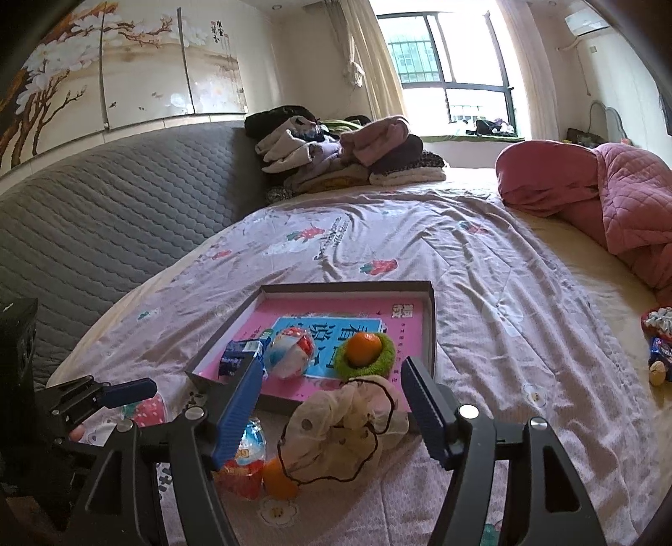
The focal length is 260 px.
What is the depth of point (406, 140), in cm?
105.6
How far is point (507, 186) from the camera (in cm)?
64.5
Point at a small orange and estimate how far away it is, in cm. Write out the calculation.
Position in the image: (365, 347)
Edge pixels: (345, 349), (381, 349)
Apparent size = 381 - 345 = 36 px
True size: about 4.1 cm
Distance = focal length * true size / apparent size = 260 * 4.1 / 36 = 29.6 cm
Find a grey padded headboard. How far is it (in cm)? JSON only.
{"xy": [178, 192], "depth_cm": 88.0}
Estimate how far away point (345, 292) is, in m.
0.425
